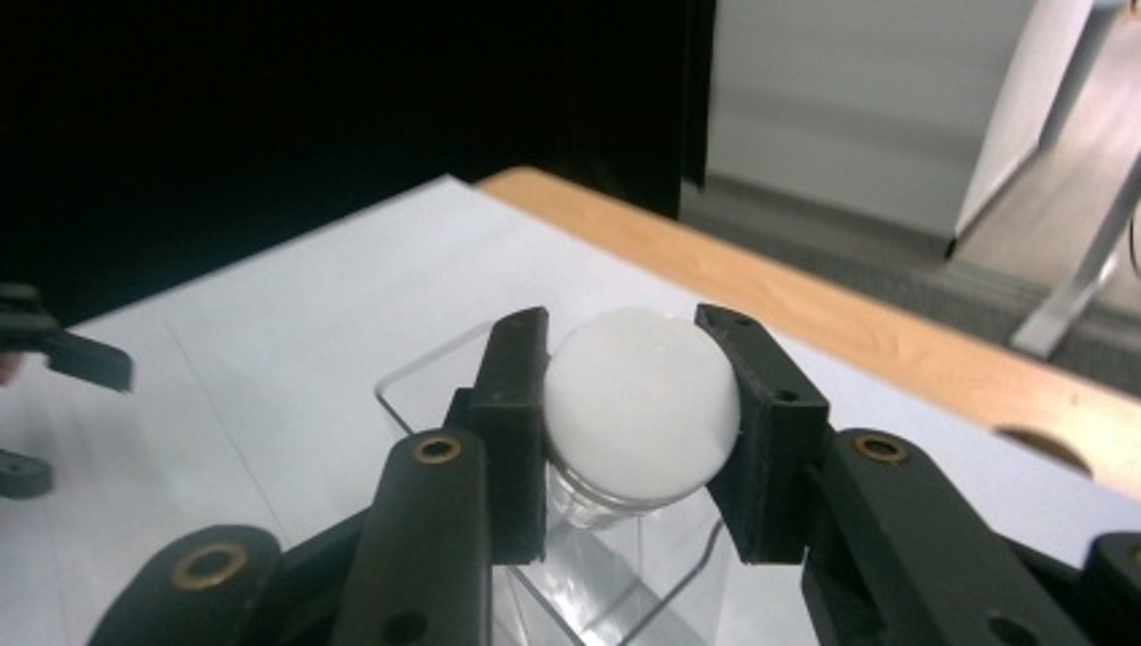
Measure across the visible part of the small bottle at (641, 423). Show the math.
True size: about 3.0 cm
Edge pixels: (641, 308), (641, 504)
Apparent size = 504 - 308 = 196 px
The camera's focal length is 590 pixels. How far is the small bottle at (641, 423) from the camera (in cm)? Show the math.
Distance from the camera = focal length * true size / apparent size = 590 * 3.0 / 196 = 9.0 cm
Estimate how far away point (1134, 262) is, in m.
1.23
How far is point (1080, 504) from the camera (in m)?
0.27
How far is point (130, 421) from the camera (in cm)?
37.0
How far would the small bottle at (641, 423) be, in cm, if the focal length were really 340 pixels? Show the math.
Distance from the camera = focal length * true size / apparent size = 340 * 3.0 / 196 = 5.2 cm
